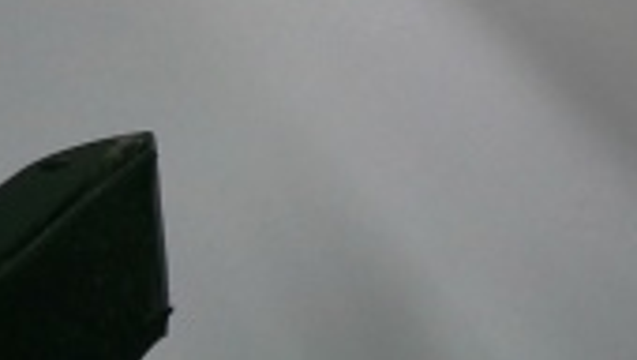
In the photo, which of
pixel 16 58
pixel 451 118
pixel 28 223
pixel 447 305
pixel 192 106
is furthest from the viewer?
pixel 16 58

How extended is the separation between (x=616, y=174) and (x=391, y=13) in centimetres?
6.6

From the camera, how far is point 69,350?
7.6cm

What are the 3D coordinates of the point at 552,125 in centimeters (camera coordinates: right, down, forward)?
(4.7, -1.1, 15.9)

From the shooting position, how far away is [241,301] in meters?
0.160

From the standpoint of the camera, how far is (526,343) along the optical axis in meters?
0.139

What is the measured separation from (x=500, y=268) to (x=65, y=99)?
0.362ft

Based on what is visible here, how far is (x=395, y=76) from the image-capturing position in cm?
17.7

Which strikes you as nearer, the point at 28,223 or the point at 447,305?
the point at 28,223

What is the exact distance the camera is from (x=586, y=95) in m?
0.160

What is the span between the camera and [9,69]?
211 mm

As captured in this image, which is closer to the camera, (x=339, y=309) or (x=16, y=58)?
(x=339, y=309)

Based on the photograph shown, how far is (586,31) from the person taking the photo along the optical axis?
16.8 centimetres

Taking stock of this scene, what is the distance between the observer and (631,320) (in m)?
0.135

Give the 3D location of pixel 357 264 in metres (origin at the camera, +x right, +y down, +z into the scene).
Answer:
(0.008, 0.016, 0.156)

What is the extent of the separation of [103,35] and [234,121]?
4.8 centimetres

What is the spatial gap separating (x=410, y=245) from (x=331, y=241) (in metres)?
0.015

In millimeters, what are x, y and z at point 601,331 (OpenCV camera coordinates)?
(48, 26, 135)

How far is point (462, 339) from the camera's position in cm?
14.3

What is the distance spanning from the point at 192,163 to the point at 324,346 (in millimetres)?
52

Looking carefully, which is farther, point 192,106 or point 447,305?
point 192,106

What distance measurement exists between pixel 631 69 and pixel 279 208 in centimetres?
7.7

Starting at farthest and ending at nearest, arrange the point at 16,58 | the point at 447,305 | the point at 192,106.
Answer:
1. the point at 16,58
2. the point at 192,106
3. the point at 447,305
